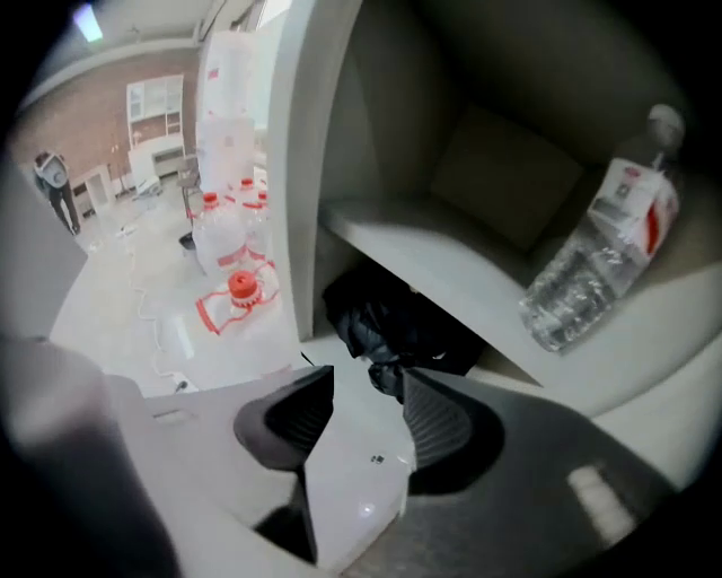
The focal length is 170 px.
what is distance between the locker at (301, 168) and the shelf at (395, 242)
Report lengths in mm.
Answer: Approx. 104 mm
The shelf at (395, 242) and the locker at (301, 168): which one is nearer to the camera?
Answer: The locker
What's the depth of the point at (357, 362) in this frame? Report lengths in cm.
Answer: Approx. 29.2 cm
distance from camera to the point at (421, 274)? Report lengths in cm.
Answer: Approx. 15.1 cm
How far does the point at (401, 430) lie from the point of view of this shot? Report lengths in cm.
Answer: Approx. 22.4 cm
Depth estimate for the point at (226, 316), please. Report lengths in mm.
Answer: Approx. 322 mm
